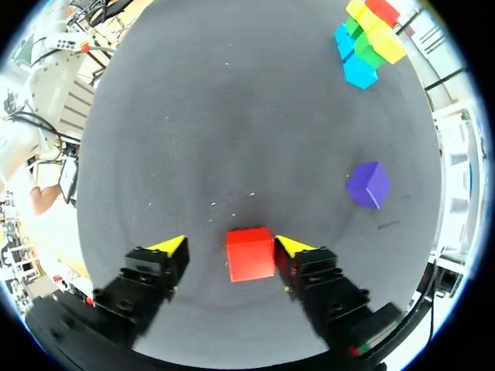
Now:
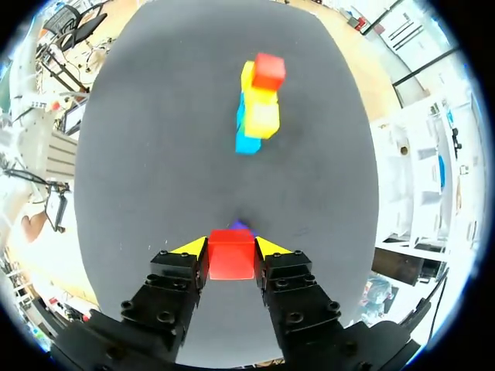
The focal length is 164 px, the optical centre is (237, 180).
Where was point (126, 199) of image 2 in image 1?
[176, 112]
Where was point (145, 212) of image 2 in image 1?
[213, 134]
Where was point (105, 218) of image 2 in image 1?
[126, 149]
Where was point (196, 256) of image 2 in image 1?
on the gripper
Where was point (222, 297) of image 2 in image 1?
hidden
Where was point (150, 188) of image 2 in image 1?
[228, 94]
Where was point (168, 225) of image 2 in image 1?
[257, 158]
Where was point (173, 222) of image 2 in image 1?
[268, 154]
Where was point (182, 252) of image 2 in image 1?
on the gripper
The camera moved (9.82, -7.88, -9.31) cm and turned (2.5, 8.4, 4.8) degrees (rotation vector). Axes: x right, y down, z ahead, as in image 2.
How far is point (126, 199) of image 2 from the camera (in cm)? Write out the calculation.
Same point in image 1: (176, 112)
Lens distortion: too large to triangulate
Depth by eye ≈ 21.3 cm
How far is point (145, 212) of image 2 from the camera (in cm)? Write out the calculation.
Same point in image 1: (213, 134)
Lens distortion: too large to triangulate
Depth by eye ≈ 21.7 cm
